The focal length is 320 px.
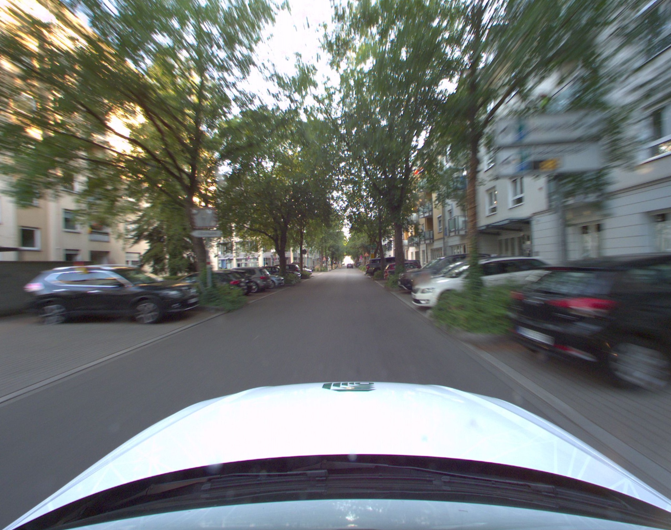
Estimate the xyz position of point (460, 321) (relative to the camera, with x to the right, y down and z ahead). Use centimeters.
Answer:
(250, 111, 623)

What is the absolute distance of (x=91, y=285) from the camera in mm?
9269

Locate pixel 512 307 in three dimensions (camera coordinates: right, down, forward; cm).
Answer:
(296, 70, 520)

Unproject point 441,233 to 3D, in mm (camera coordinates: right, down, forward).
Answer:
(10110, -2962, 29798)

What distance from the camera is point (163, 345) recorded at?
265 inches

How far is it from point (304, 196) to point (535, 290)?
1738 centimetres

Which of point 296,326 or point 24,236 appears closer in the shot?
point 296,326

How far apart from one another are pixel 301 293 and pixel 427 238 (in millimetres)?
20238

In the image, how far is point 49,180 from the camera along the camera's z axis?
10.2 metres

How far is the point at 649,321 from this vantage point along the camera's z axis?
344 cm

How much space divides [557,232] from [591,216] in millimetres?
1991

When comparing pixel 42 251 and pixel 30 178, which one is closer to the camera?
pixel 30 178

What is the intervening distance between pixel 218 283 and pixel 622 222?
1412 centimetres

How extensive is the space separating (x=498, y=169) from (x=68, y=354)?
885cm

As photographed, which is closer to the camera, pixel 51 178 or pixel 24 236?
pixel 51 178

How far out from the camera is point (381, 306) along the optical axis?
11136mm

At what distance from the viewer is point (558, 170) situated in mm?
5592

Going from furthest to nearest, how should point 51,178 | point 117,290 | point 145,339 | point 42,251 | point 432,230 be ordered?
point 432,230, point 42,251, point 51,178, point 117,290, point 145,339

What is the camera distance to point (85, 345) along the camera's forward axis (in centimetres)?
689

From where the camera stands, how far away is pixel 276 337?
21.9ft

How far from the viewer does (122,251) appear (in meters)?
27.8

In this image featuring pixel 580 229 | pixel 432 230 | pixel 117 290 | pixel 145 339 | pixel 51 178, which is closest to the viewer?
pixel 145 339

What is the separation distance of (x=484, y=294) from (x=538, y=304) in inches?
92.5
